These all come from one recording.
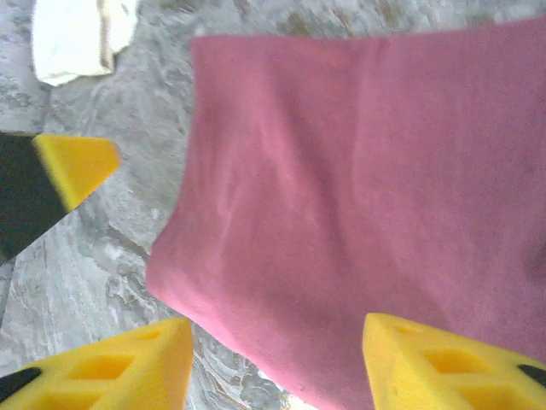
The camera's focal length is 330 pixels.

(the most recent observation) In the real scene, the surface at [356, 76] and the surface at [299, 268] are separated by eleven centimetres, point to point.
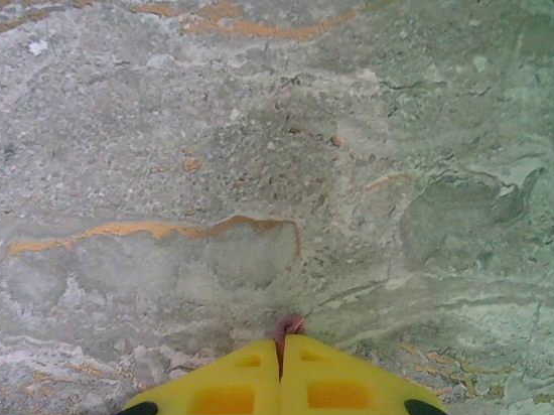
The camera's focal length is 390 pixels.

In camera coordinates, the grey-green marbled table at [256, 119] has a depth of nine centimetres.
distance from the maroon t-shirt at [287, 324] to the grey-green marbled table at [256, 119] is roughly five centimetres
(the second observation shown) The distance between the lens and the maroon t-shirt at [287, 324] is nine centimetres.
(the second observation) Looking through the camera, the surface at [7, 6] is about eight centimetres away.
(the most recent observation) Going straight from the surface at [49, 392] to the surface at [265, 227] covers seven centimetres.
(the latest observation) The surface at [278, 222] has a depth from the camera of nine centimetres.
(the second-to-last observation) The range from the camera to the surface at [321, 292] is eighteen centimetres.
